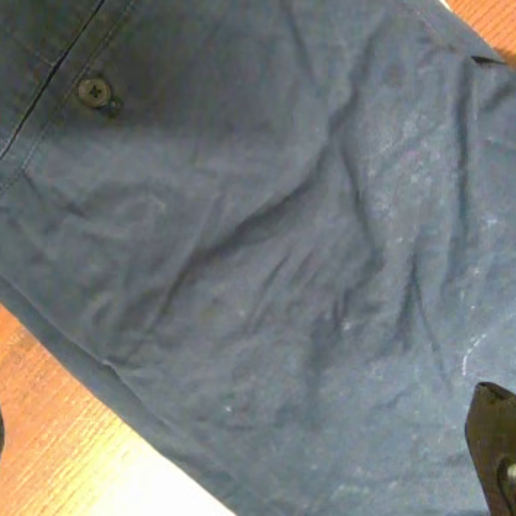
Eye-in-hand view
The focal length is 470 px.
Distance from the fingertips to the cloth near (311,222): 166 mm.
To center on the dark button, the arm must translate left.
To line the gripper up with the dark button in its own frame, it must move 48 mm up.
Measured along the approach axis, the fingertips are short of the dark button by 174 mm.
